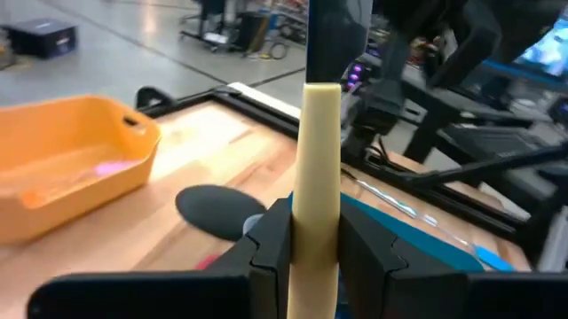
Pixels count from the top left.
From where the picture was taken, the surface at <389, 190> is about 58 centimetres away.
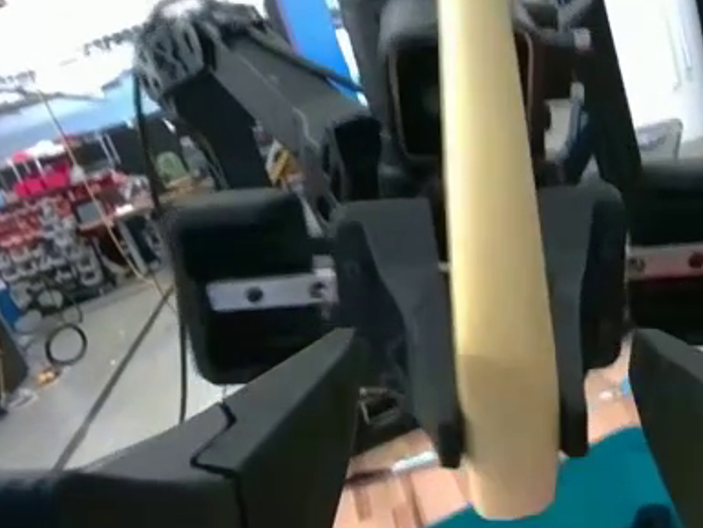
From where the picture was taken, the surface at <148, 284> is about 560 centimetres away.
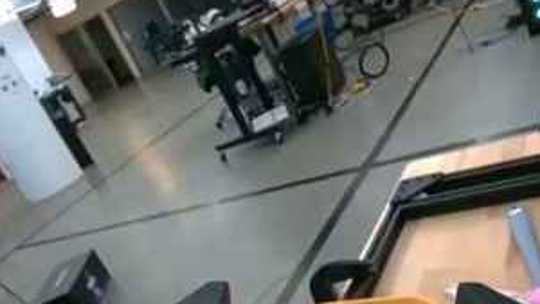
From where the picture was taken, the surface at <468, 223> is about 66 centimetres away.
